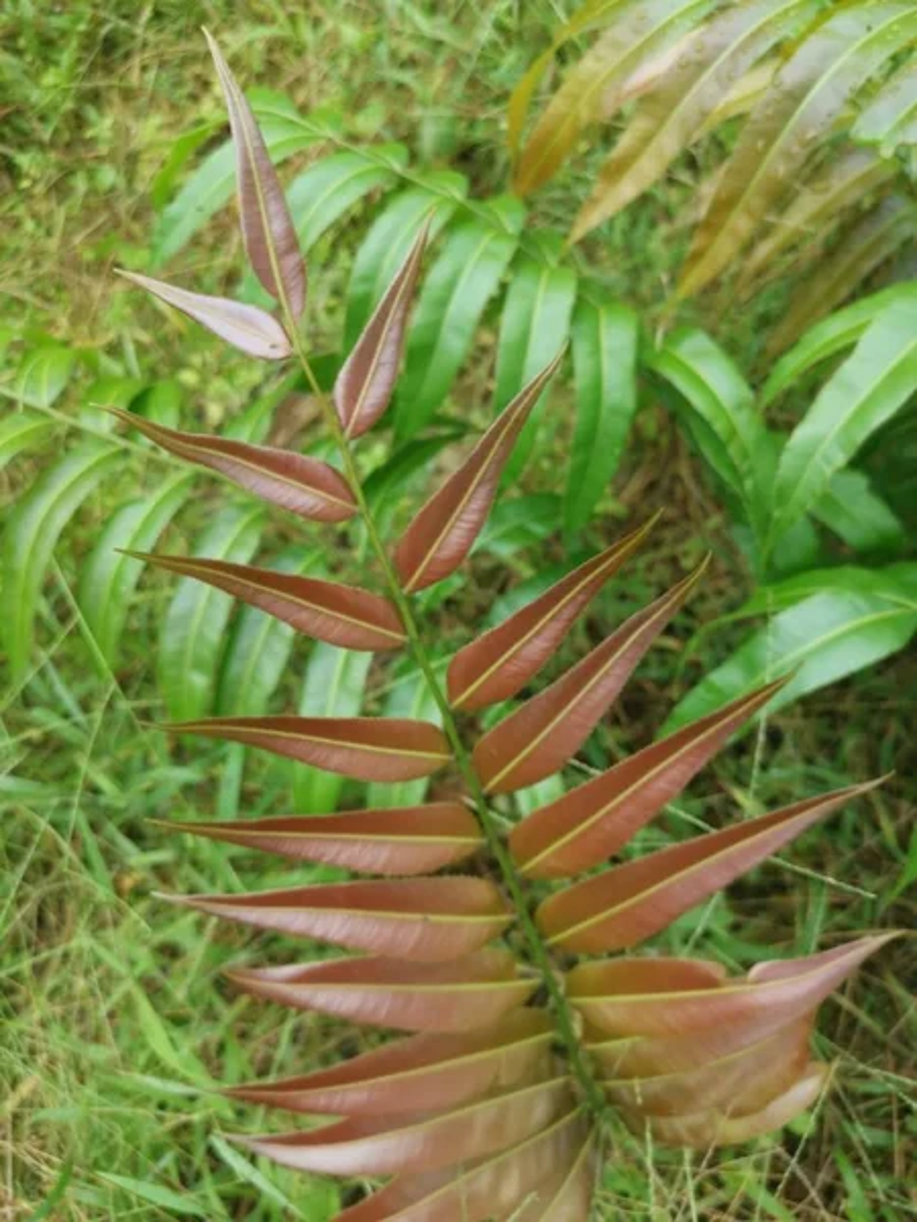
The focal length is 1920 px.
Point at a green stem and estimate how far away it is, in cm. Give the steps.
Position in the image: (463, 756)
Endpoints: (286, 310), (598, 1117)
Size in the image = √((598 - 286)² + (1117 - 310)²) = 865 px
Actual size ≈ 30.5 cm
Distance from the camera = focal length · actual size / size in the image = 1920 · 30.5 / 865 = 67.7 cm
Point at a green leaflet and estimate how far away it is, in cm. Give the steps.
Position in the image: (453, 310)
Endpoints: (398, 434), (502, 200)
Size in the image = √((502 - 398)² + (434 - 200)²) = 256 px
Actual size ≈ 9.6 cm
Distance from the camera = focal length · actual size / size in the image = 1920 · 9.6 / 256 = 72.0 cm
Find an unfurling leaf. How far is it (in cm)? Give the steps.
Position in the image: (378, 915)
Endpoints: (170, 899), (508, 919)
Size in the image = √((508 - 170)² + (919 - 899)²) = 339 px
Actual size ≈ 10.9 cm
Distance from the camera = focal length · actual size / size in the image = 1920 · 10.9 / 339 = 61.7 cm
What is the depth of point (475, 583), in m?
0.94
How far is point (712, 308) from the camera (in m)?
0.91
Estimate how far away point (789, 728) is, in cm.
86.3
